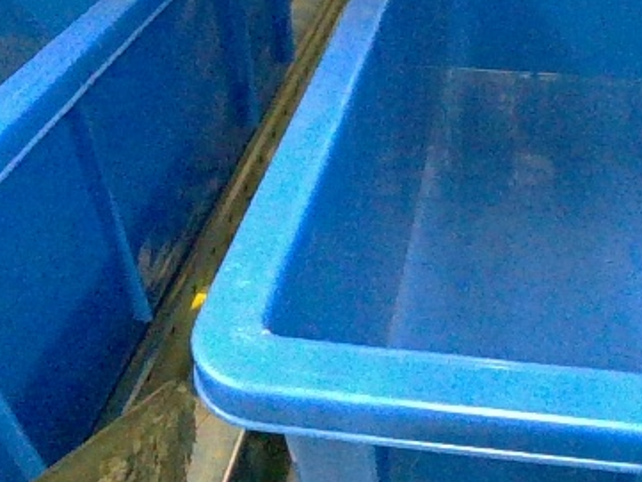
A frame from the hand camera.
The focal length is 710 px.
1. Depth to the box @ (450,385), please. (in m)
about 0.150 m
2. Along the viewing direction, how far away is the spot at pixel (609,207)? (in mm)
about 469 mm
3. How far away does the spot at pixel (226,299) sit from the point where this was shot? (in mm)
about 176 mm
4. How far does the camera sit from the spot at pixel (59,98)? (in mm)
about 271 mm
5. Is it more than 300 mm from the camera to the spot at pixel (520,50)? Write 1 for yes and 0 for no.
1
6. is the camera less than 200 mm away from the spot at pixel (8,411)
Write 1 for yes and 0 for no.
0
